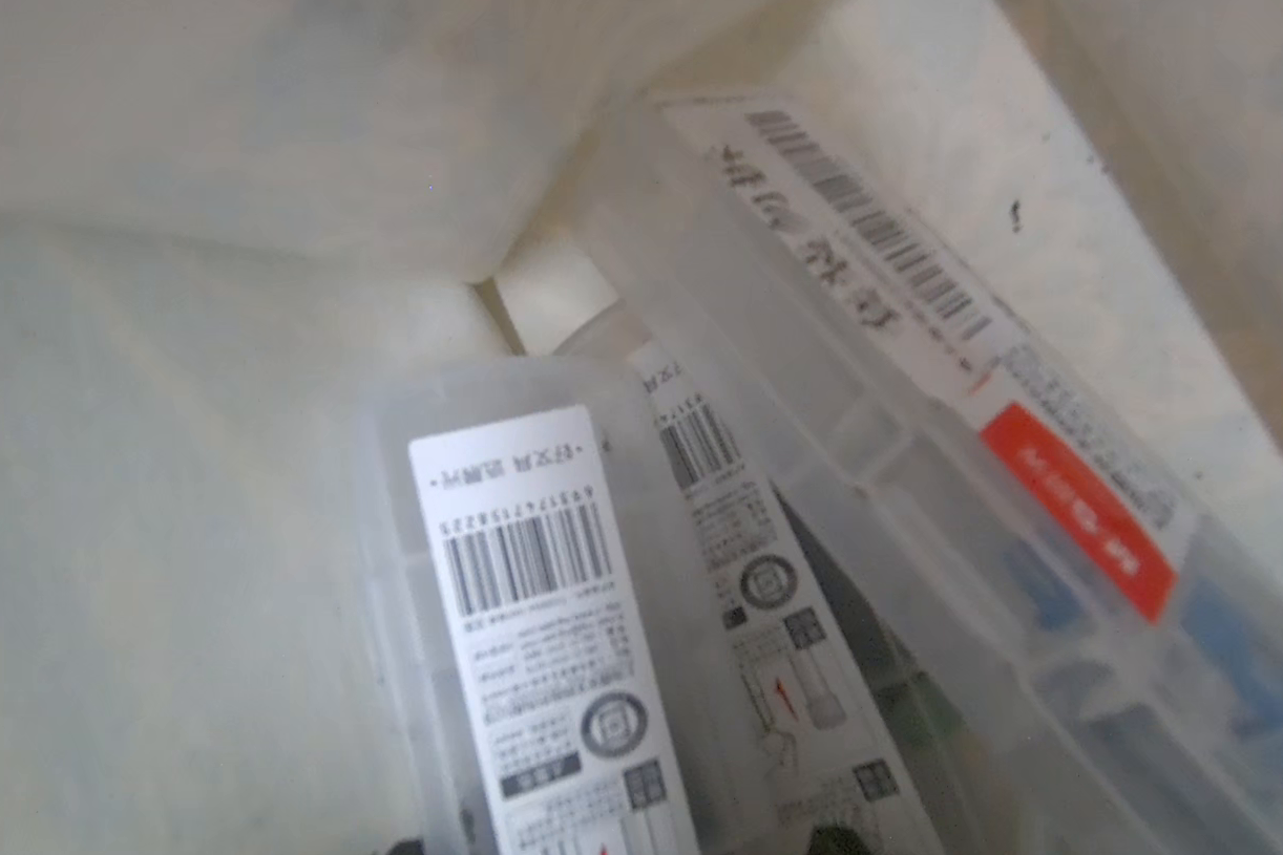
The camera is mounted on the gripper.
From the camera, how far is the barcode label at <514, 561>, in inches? Around 3.7 inches
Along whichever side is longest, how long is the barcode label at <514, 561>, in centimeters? Around 2.1 centimeters
